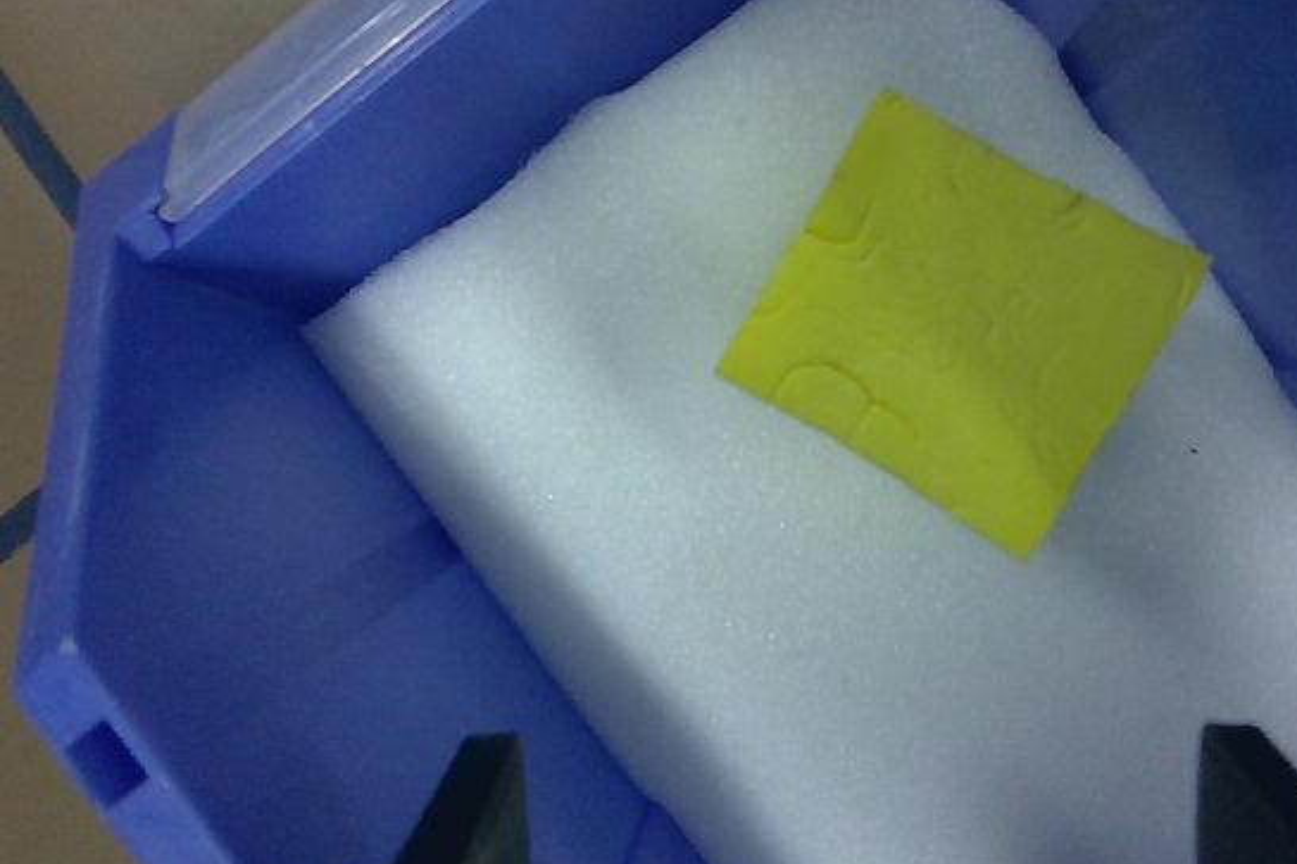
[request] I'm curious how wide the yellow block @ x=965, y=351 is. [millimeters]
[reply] 61 millimeters
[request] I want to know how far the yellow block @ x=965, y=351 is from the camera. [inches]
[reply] 7.2 inches
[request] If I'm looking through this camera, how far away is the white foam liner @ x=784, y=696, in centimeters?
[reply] 25.0 centimeters
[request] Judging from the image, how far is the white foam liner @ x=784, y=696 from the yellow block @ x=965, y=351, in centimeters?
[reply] 10.7 centimeters
